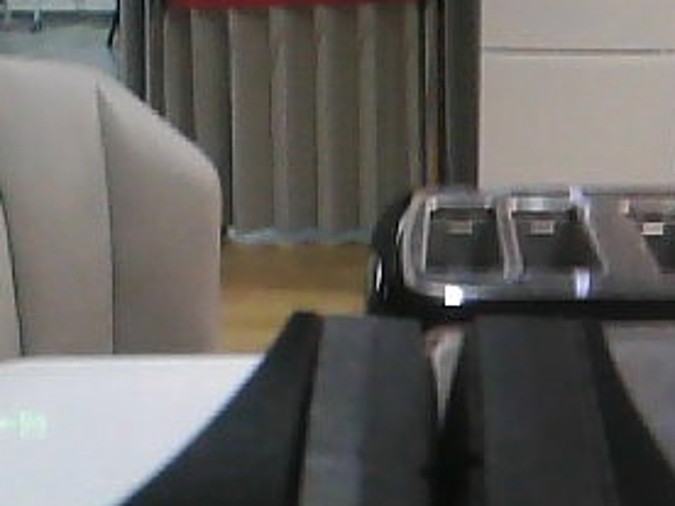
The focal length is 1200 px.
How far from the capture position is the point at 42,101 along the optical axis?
163.4 centimetres

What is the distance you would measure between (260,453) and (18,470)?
72.9 centimetres

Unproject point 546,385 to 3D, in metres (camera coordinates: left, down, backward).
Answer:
(-0.018, 0.011, -0.104)

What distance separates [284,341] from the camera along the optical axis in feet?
0.37

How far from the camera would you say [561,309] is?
527mm

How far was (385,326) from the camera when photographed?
118mm

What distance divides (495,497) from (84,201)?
1606mm

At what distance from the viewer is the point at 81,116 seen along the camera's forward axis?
165.2cm

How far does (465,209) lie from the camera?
0.70m

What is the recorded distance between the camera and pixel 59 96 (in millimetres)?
1644

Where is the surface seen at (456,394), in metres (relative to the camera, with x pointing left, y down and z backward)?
(-0.011, 0.013, -0.109)

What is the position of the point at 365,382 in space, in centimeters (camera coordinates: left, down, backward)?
(-0.3, 1.1, -10.7)

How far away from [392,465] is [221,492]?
0.046ft

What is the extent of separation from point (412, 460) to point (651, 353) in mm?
450

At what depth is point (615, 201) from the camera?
703mm

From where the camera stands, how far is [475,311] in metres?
0.53
